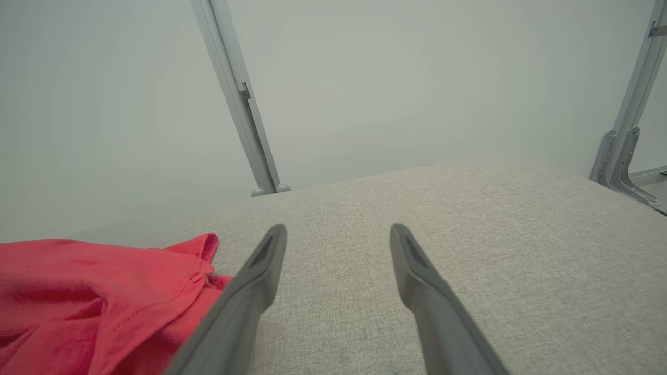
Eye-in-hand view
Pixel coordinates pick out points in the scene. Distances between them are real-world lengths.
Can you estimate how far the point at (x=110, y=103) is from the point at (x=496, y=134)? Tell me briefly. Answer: It comes to 96.6 centimeters.
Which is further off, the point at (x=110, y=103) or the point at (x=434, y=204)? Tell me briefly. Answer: The point at (x=110, y=103) is the more distant one.
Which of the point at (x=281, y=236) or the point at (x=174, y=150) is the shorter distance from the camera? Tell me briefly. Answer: It looks like the point at (x=281, y=236) is nearer.
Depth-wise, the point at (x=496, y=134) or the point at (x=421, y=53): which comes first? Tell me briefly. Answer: Going with the point at (x=421, y=53).
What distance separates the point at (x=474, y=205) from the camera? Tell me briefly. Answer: 27.7 centimeters, roughly.
